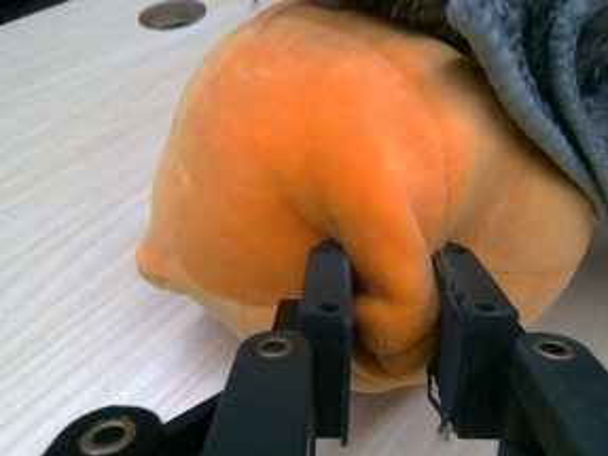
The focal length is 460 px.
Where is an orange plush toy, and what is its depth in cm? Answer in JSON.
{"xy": [348, 143], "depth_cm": 8.6}
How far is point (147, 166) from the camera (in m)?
0.23
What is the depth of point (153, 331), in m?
0.18
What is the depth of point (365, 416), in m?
0.15
